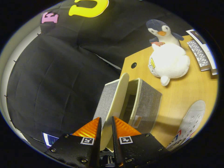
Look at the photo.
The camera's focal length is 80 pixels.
How far does the camera sit from the grey storage box at pixel (146, 102) in centimetres? Roughly is fine.
20
How far does the camera sit from the point at (96, 122) in centimetres? Roughly is fine.
11
How far does the camera sit from the point at (147, 64) in centimetres? Roughly is fine.
44
How far does the camera sit from the point at (82, 130) in centimetres? Roughly is fine.
8
How far does the camera sit from the point at (111, 75) in centimetres? Roughly is fine.
101
How far does the camera sit from the point at (109, 80) in centimetres? Roughly is fine.
101
